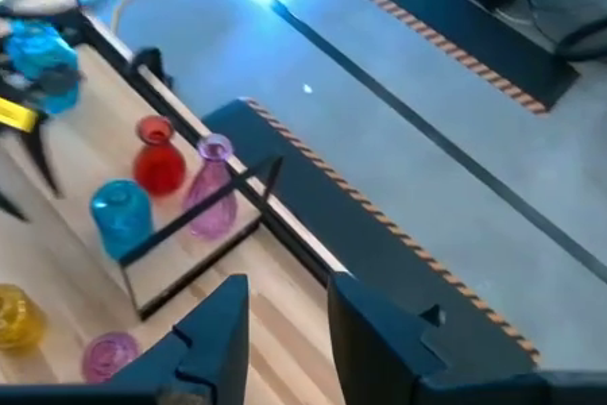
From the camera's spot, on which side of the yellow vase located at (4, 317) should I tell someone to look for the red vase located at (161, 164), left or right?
right

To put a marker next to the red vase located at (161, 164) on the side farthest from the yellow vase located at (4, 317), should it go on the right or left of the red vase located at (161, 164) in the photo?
right

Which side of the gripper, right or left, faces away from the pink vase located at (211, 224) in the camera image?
right

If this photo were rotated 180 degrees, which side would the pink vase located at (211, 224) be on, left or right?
right

